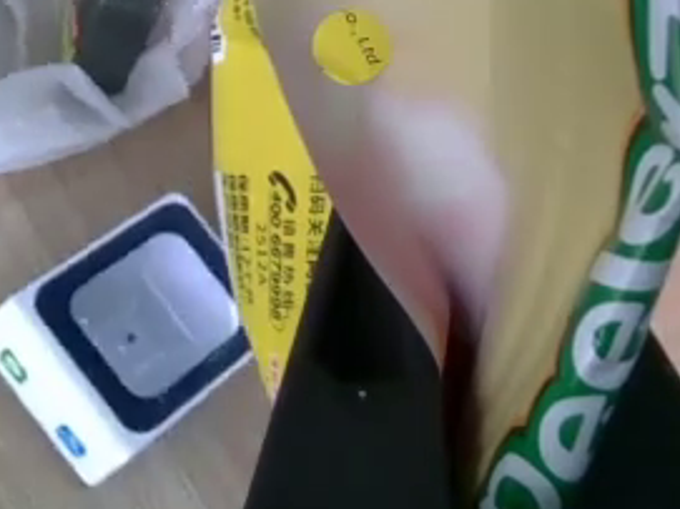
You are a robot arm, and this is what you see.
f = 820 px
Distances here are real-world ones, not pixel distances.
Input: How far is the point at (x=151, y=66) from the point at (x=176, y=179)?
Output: 7.0 centimeters
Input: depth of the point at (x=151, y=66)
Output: 45.6 centimeters
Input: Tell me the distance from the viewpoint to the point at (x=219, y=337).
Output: 40.9 centimeters
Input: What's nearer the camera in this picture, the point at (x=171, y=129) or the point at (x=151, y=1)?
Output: the point at (x=151, y=1)
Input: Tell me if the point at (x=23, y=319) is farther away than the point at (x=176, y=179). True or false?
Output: false
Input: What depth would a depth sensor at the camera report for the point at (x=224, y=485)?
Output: 45.5 centimeters
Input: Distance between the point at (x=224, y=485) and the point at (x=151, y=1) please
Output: 25.8 centimeters
